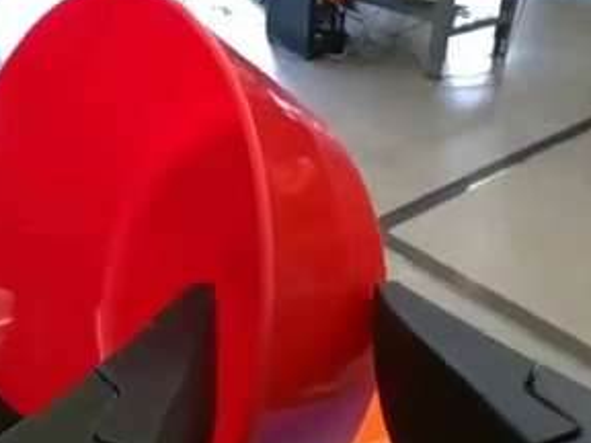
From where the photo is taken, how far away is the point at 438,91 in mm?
3186

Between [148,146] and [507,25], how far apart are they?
3.635 m

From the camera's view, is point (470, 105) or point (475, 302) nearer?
point (475, 302)

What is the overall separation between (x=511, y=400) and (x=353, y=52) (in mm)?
3673

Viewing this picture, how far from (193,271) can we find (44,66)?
6.8 centimetres

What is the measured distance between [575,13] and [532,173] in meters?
2.288

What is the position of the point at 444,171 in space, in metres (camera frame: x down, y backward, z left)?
(-0.188, -2.524, -0.546)

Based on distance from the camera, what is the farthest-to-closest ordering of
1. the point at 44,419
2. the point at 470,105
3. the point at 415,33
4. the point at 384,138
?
the point at 415,33, the point at 470,105, the point at 384,138, the point at 44,419

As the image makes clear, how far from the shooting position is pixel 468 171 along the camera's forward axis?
2.532m

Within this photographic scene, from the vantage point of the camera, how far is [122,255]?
0.633ft

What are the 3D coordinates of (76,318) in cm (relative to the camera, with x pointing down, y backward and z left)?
(2.9, -19.4, 6.5)

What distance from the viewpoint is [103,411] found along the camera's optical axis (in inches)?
2.54

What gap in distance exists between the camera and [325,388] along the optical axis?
10.4 centimetres

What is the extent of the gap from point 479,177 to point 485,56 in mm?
1352

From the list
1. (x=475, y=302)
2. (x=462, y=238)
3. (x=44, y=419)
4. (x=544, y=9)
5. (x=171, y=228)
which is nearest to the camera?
(x=44, y=419)

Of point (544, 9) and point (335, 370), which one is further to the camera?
point (544, 9)

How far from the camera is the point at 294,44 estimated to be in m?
3.506

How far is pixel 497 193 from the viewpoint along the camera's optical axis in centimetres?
240.1

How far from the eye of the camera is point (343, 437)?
4.55 inches

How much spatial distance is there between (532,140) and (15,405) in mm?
2814

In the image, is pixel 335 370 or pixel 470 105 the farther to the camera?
pixel 470 105

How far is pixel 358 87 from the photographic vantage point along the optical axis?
3182 millimetres

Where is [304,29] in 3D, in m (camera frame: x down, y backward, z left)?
(-0.983, -3.417, -0.042)
